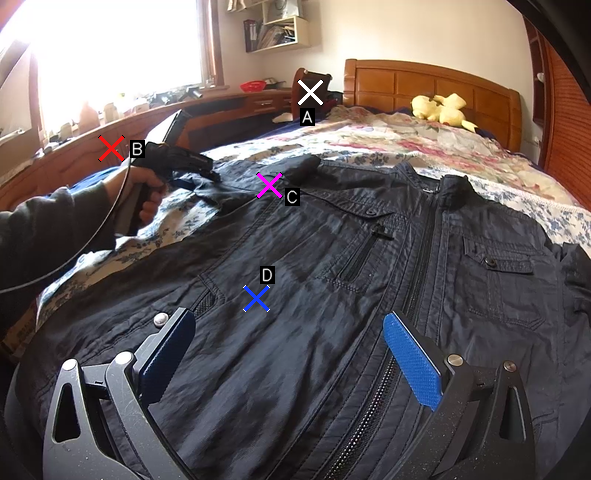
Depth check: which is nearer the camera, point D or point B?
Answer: point D
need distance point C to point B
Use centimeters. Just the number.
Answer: 93.2
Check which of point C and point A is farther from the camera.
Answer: point A
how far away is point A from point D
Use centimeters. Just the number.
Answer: 135.9
